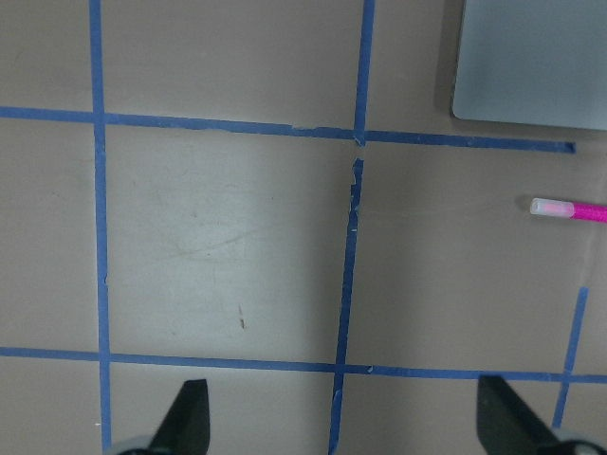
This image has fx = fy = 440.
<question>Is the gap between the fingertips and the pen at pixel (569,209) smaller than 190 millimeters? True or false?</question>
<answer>False</answer>
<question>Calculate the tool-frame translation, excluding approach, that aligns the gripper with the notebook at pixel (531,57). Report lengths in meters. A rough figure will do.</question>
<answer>Right by 0.19 meters, up by 0.18 meters</answer>
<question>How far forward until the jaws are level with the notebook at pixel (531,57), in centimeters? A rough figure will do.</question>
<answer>~26 centimeters</answer>
